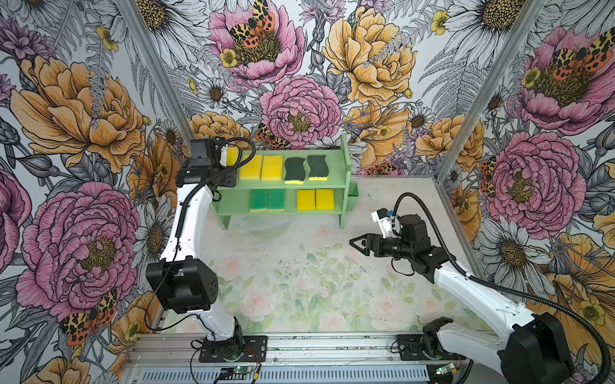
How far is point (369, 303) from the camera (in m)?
0.84
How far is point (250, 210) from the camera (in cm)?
93.4
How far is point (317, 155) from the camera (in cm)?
89.7
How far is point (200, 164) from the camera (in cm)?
61.2
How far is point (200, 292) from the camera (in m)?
0.47
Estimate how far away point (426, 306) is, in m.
0.84
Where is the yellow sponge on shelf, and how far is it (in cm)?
(324, 198), 96.2 cm
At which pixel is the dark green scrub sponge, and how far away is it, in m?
(319, 172), 0.846 m
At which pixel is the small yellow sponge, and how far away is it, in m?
(305, 198), 0.960 m
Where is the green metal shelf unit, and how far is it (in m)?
(273, 183), 0.834 m
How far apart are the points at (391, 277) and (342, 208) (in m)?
0.31
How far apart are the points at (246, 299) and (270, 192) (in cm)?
40.6
